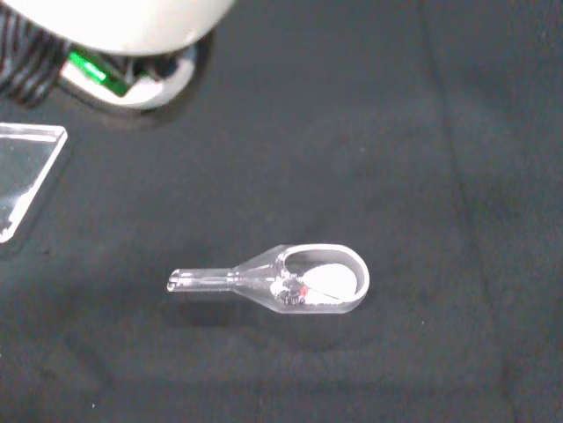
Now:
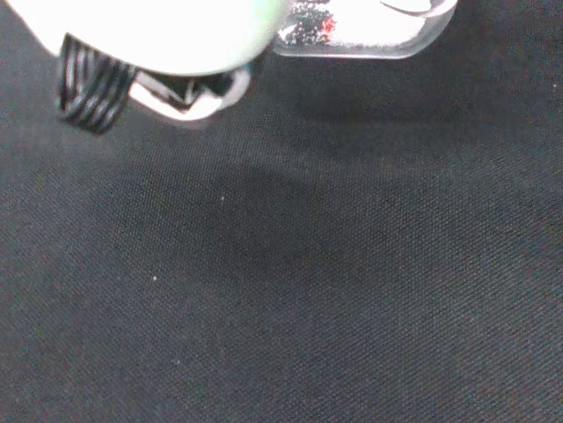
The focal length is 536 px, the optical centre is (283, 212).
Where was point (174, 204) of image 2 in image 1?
[232, 407]
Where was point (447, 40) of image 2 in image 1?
[366, 297]
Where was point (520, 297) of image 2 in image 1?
out of view
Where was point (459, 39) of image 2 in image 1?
[373, 296]
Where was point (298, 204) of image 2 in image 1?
[298, 402]
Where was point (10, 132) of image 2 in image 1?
[134, 368]
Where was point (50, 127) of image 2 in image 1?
[157, 363]
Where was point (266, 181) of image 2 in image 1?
[280, 389]
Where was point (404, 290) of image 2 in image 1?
out of view
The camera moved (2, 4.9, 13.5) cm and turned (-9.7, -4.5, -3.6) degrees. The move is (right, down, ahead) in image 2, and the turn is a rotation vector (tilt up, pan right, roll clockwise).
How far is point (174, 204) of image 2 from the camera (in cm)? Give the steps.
Same point in image 1: (232, 407)
Lens distortion: small
With the camera's turn undone = (232, 407) rotated by (9.7, 4.5, 3.6) degrees = (267, 307)
Parallax in y = 307 − 204 = 103 px
Pixels from centre = 307 − 212 = 95 px
Depth = (focal length × move down − pixels from centre × move ahead) ÷ parallax = (536 × 4.9 − 95 × 13.5) ÷ 103 = (2626.4 − 1282.5) ÷ 103 = 1343.9 ÷ 103 = 13.0 cm
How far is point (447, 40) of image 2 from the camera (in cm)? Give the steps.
Same point in image 1: (366, 297)
Lens distortion: small
With the camera's turn undone = (366, 297) rotated by (9.7, 4.5, 3.6) degrees = (406, 213)
Parallax in y = 213 − 40 = 173 px
Pixels from centre = 213 − 212 = 1 px
Depth = (focal length × move down − pixels from centre × move ahead) ÷ parallax = (536 × 4.9 − 1 × 13.5) ÷ 173 = (2626.4 − 13.5) ÷ 173 = 2612.9 ÷ 173 = 15.1 cm
